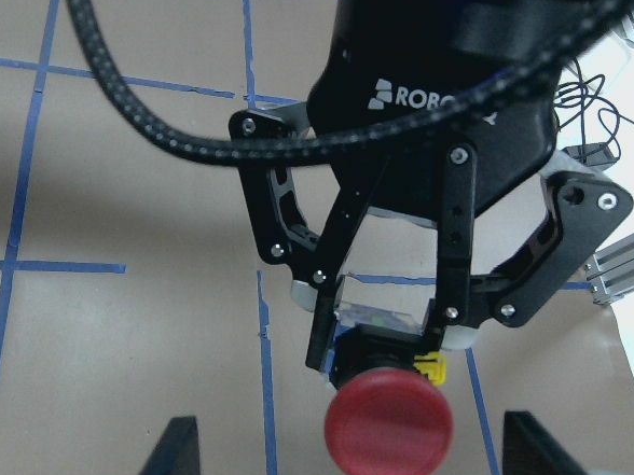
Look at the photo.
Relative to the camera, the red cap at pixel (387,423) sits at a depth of 15.1 cm.
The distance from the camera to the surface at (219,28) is 67.3 cm.
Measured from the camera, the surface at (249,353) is 49.5 cm away.
